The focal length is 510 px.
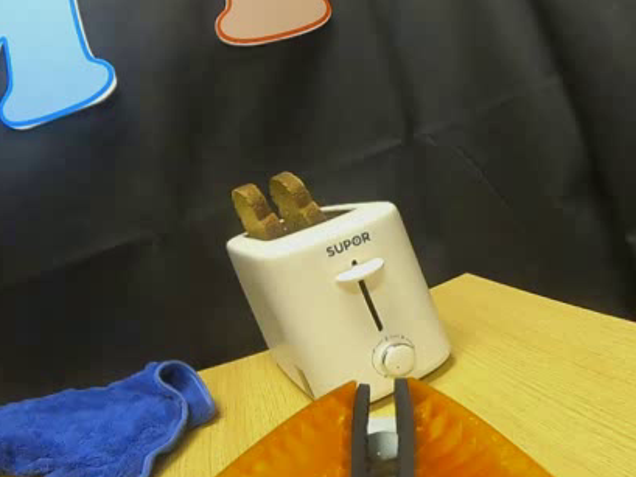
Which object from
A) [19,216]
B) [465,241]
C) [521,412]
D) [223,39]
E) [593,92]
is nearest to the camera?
[521,412]

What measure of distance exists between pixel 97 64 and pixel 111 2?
10.0cm

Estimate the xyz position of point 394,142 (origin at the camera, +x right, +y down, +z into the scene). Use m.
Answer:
(0.105, -0.151, 0.670)

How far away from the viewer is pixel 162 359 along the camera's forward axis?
0.60 meters

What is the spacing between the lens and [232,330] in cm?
62.5

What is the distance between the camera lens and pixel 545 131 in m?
0.52

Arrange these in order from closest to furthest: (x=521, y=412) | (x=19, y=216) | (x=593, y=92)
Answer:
(x=521, y=412), (x=593, y=92), (x=19, y=216)

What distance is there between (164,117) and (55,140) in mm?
142

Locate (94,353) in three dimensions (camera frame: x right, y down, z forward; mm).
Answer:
(-285, 173, 574)

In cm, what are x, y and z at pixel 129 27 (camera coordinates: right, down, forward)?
(-24.7, -29.3, 54.5)

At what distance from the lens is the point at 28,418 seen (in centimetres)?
45.3

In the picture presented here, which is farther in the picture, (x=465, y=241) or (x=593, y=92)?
(x=465, y=241)

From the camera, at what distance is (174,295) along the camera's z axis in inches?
23.57

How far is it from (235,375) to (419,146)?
0.42m

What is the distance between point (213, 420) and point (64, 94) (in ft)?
1.48

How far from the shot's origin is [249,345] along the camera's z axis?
63.3cm

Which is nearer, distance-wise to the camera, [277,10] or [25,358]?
[25,358]

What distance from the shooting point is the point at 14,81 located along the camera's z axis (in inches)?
19.73

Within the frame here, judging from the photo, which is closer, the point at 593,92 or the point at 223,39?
the point at 593,92

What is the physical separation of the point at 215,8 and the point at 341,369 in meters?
0.52

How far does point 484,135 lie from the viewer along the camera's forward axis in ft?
1.97

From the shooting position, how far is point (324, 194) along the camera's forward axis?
652 millimetres

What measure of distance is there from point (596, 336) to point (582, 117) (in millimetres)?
281
